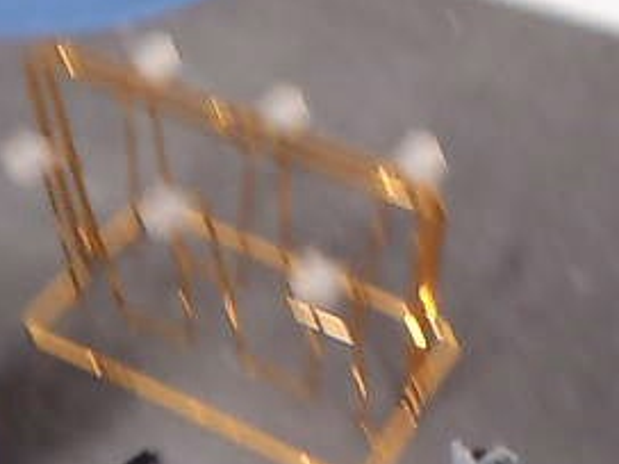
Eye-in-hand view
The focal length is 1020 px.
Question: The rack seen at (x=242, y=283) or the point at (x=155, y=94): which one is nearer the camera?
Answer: The point at (x=155, y=94)

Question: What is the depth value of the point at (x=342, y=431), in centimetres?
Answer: 55.6 centimetres

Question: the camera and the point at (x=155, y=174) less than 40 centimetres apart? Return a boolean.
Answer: False

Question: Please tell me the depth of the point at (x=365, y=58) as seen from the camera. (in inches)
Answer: 31.0 inches

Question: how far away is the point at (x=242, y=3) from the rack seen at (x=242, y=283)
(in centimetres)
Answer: 29.8 centimetres

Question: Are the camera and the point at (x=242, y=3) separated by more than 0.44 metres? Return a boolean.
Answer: True

